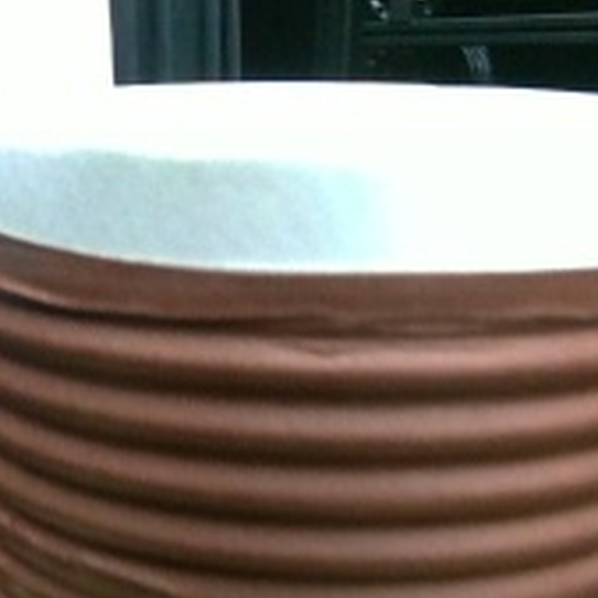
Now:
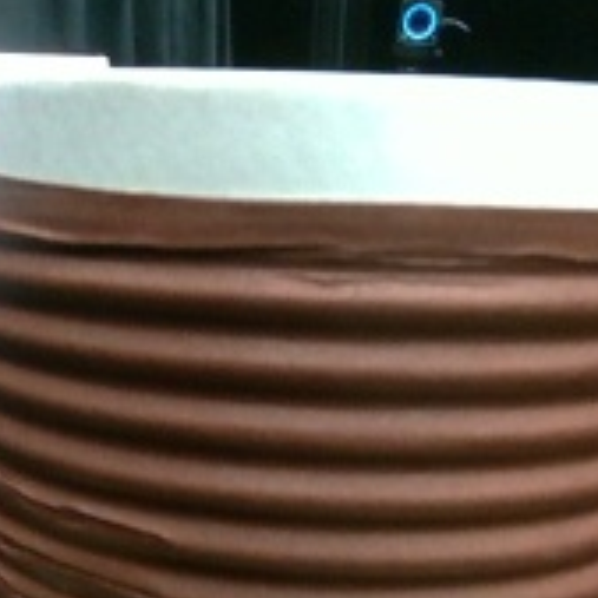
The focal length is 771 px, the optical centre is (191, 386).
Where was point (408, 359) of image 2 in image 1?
moved
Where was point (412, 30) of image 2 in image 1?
out of view
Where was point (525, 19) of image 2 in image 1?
out of view
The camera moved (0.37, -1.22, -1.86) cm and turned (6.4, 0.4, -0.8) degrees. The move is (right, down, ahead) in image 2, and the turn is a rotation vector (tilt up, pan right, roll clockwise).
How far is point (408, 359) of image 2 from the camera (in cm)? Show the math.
Match in image 1: it moved, so can't triangulate
Depth ≈ 4.7 cm
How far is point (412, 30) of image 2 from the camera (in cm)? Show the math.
Match in image 1: out of view, so can't triangulate
Depth ≈ 132.8 cm
